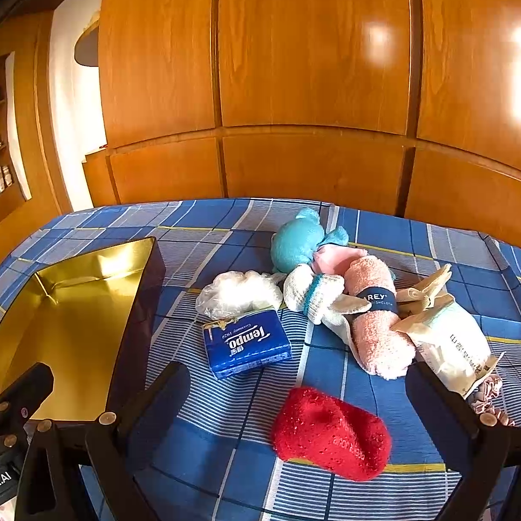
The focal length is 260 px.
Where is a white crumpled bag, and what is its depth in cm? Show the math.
Location: (239, 292)
Opposite edges: (196, 300), (277, 286)
Size in pixels = sqrt((277 - 196)^2 + (300 - 286)^2) = 82 px
Actual size: about 8.5 cm
Distance from the camera = focal length * actual size / size in pixels = 260 * 8.5 / 82 = 27.0 cm
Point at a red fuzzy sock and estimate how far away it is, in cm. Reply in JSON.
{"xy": [333, 435], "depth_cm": 14.8}
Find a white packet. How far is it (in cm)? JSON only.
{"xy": [456, 344], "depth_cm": 19.3}
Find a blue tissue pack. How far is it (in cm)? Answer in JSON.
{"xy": [247, 344], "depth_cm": 21.7}
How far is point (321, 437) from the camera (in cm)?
14.7
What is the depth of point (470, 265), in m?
0.37
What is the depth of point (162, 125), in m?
0.46
